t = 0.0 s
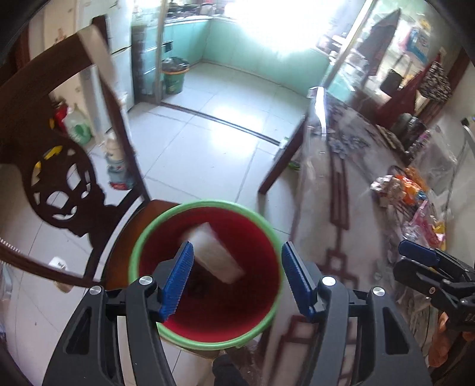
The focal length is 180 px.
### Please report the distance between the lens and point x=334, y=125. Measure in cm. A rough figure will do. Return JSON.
{"estimate_cm": 42}

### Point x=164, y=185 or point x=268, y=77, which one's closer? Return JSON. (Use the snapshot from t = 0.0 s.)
{"estimate": "point x=164, y=185"}

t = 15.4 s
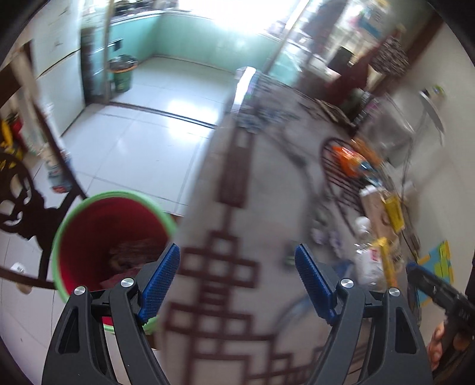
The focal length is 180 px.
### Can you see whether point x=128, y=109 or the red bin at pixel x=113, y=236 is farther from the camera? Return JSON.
{"estimate": "point x=128, y=109"}

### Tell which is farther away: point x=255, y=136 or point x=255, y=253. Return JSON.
{"estimate": "point x=255, y=136"}

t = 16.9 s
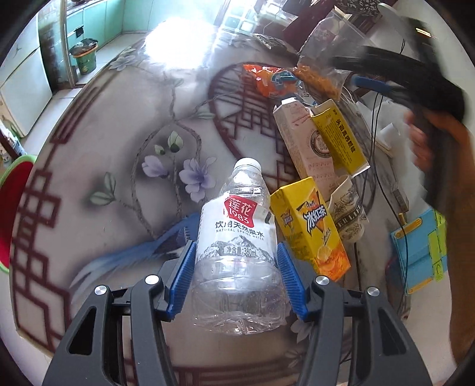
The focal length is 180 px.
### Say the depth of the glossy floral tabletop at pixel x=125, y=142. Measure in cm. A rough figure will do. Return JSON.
{"estimate_cm": 19}

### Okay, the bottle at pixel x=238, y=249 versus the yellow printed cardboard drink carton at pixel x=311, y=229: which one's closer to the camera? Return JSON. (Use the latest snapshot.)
{"estimate": "bottle"}

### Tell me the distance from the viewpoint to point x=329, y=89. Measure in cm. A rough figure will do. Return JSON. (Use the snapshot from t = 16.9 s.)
{"estimate_cm": 40}

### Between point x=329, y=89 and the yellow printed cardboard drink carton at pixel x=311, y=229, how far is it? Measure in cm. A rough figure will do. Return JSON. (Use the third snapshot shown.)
{"estimate_cm": 44}

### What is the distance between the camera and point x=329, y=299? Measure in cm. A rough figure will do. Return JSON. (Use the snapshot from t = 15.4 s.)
{"estimate_cm": 6}

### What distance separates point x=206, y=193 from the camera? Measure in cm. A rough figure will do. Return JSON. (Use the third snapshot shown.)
{"estimate_cm": 20}

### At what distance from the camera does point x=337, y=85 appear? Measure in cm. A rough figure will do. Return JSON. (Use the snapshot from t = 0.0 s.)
{"estimate_cm": 89}

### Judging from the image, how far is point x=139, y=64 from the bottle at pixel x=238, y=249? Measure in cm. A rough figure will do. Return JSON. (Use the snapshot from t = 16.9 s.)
{"estimate_cm": 37}

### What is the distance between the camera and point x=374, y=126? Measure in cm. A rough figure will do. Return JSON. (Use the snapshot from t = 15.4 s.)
{"estimate_cm": 50}

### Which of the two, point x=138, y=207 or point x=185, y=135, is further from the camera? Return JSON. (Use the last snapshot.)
{"estimate": "point x=185, y=135"}

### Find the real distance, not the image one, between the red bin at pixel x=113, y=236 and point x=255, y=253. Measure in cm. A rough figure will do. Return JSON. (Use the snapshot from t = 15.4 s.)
{"estimate_cm": 34}

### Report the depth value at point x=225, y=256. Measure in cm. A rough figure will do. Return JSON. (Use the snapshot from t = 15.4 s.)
{"estimate_cm": 22}

